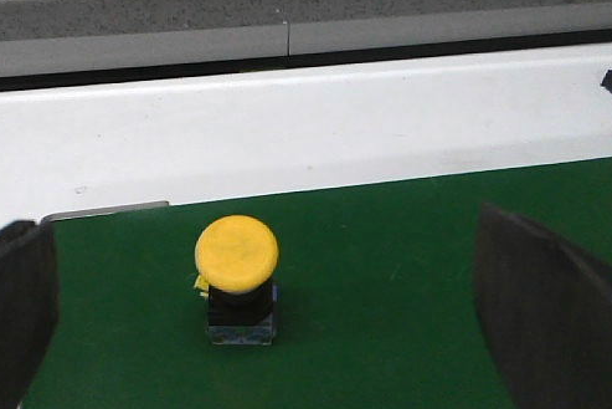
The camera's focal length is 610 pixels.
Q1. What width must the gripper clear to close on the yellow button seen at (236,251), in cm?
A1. It measures about 3.7 centimetres.

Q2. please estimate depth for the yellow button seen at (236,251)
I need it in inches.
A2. Depth: 10.9 inches.

